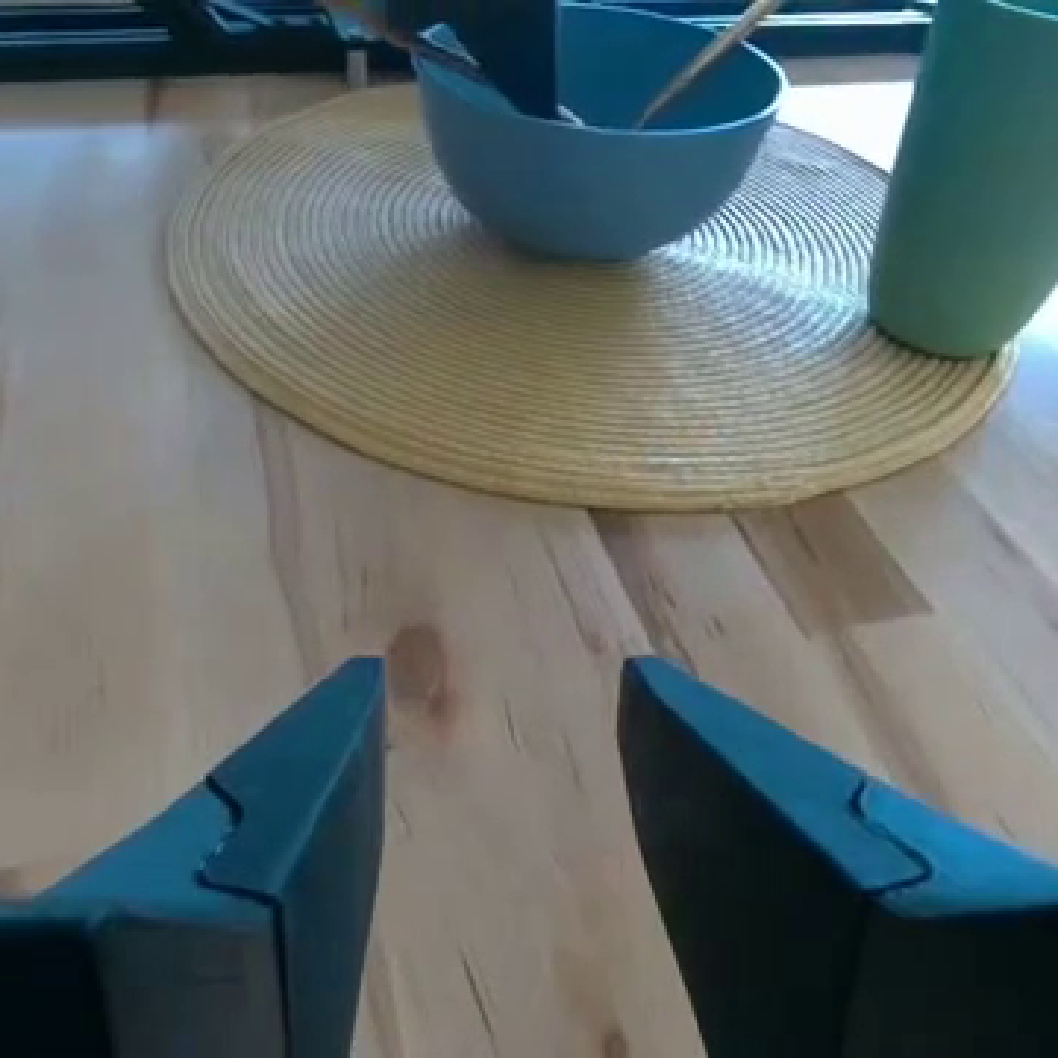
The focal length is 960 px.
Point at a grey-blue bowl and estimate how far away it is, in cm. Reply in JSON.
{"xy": [595, 192], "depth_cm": 35.1}
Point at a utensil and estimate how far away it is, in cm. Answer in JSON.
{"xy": [697, 69], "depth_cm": 40.3}
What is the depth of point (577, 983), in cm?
19.4
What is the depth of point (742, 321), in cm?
37.4
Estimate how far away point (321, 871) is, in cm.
6.9
